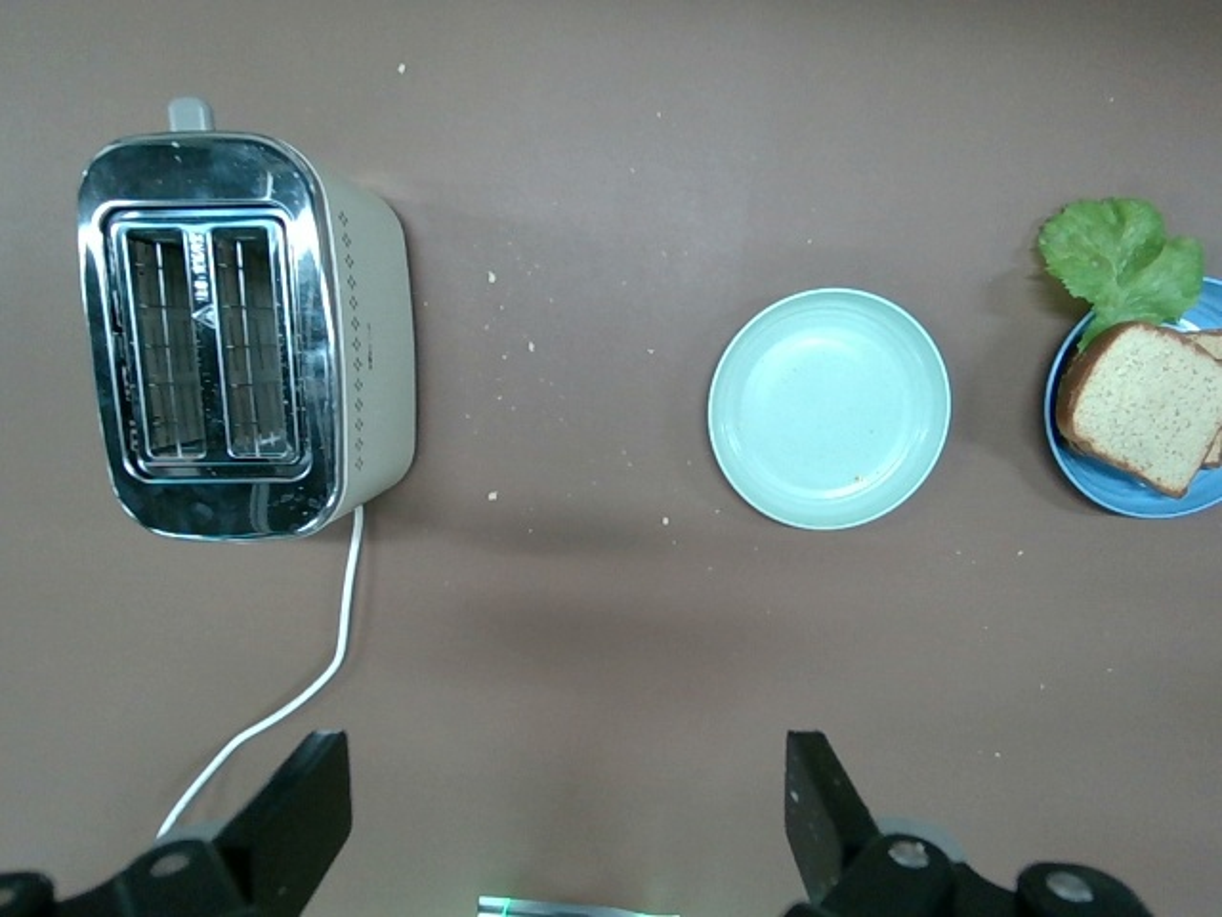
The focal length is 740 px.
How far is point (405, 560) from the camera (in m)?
0.660
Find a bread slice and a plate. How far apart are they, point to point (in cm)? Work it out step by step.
Bread slice: pixel (1138, 396), depth ~ 58.6 cm
Plate: pixel (829, 396), depth ~ 62.1 cm
Offset across the image ~ 23.8 cm
Depth offset = 62.1 - 58.6 = 3.5 cm
Total distance = sqrt(offset across the image**2 + depth offset**2) = sqrt(23.8**2 + 3.5**2) = 24.1 cm
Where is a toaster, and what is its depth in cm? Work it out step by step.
Position in the image: (249, 287)
Opposite edges: (235, 132), (262, 536)
Apparent span = sqrt((262 - 235)**2 + (536 - 132)**2) = 405 px
Real span ~ 24.3 cm
Distance from the camera = focal length * real span / apparent span = 740 * 24.3 / 405 = 44.4 cm
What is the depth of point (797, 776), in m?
0.140
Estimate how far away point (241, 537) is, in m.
0.469
